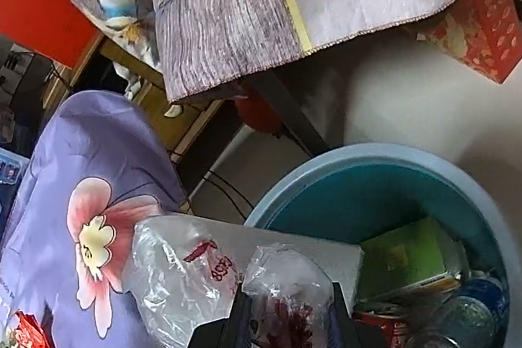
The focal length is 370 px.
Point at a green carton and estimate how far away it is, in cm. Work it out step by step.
Position in the image: (409, 255)
Edges: (398, 227), (414, 295)
Size in pixels = sqrt((414 - 398)**2 + (295 - 227)**2) = 70 px
True size ~ 6.7 cm
Distance from the camera = focal length * true size / size in pixels = 370 * 6.7 / 70 = 35.4 cm
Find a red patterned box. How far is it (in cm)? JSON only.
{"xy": [488, 37], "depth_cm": 52.2}
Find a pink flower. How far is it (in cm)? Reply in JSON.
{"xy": [101, 237], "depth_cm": 31.3}
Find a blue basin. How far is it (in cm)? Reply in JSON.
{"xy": [506, 237], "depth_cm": 18.5}
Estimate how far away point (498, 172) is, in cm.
59.5
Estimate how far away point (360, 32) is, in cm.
38.8
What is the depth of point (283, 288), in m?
0.111
